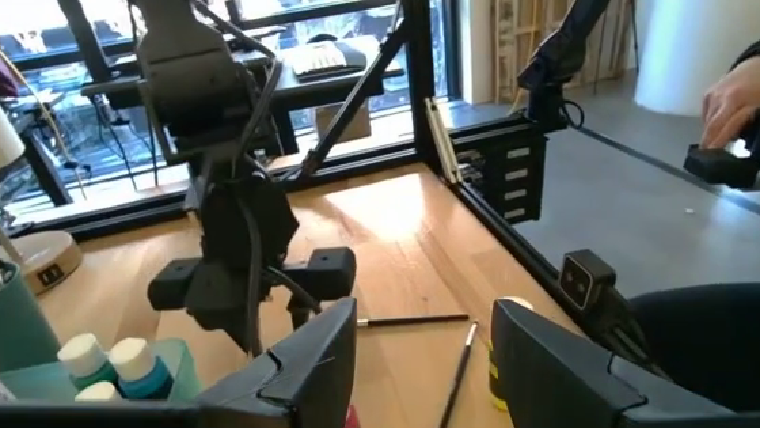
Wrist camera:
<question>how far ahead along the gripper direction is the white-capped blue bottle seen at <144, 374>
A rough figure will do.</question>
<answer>Around 181 millimeters.</answer>
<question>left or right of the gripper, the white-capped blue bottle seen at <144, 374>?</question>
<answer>Left.</answer>
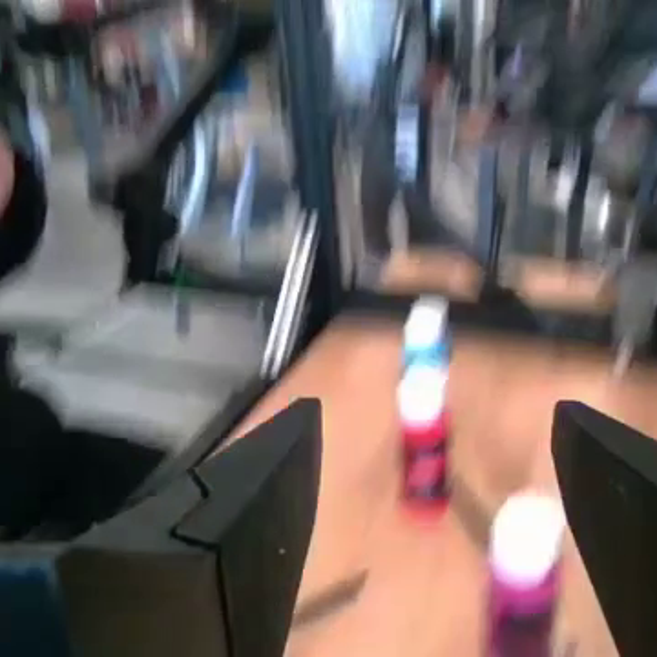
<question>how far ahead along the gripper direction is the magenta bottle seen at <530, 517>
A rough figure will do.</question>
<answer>Around 115 millimeters.</answer>
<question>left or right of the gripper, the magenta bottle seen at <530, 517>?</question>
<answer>Right.</answer>
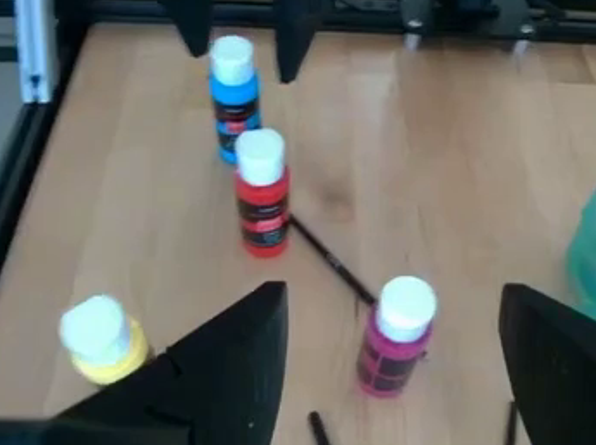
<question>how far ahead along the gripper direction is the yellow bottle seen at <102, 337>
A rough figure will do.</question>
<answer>Around 114 millimeters.</answer>
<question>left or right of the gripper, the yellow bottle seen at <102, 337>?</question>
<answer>Left.</answer>
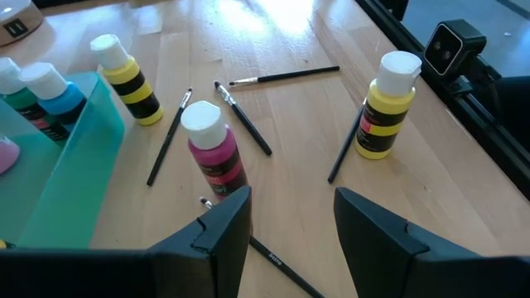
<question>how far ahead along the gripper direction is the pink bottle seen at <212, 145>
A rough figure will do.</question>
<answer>Around 77 millimeters.</answer>
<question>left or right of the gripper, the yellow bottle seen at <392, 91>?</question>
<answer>Right.</answer>
